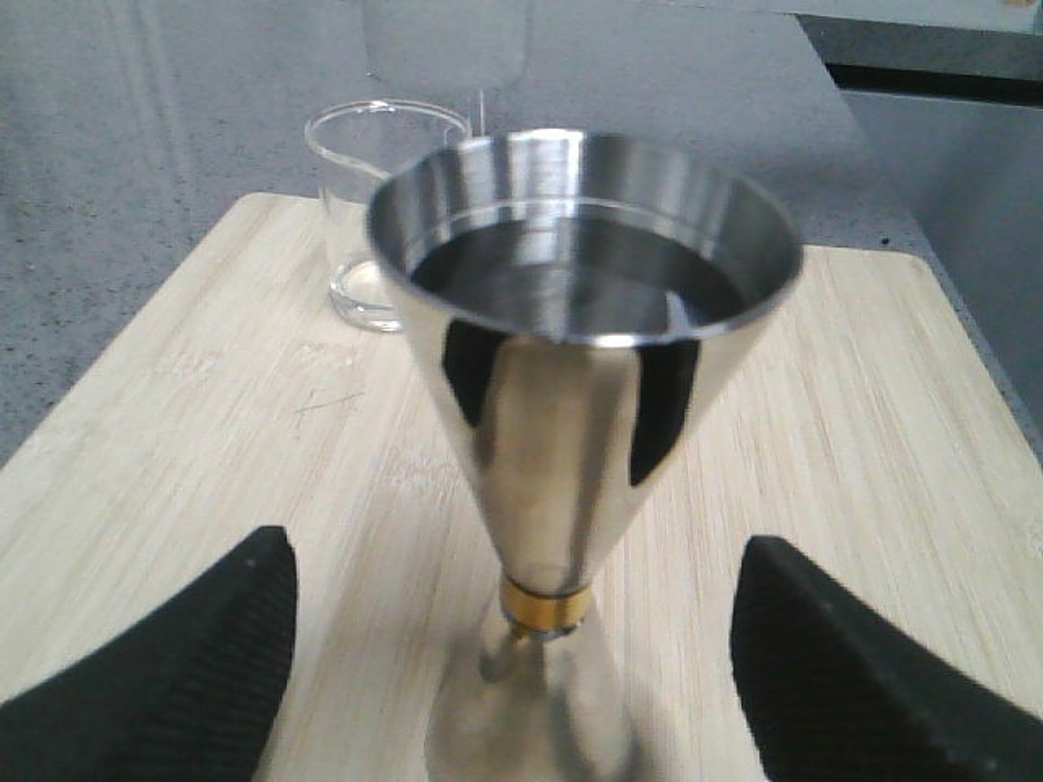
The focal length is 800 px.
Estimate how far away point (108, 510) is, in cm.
20.1
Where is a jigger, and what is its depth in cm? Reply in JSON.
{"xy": [580, 281], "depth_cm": 10.8}
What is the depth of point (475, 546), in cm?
19.6
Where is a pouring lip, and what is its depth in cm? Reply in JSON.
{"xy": [752, 313], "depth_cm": 8.2}
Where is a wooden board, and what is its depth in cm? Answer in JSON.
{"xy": [864, 440], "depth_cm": 23.4}
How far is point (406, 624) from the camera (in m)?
0.177
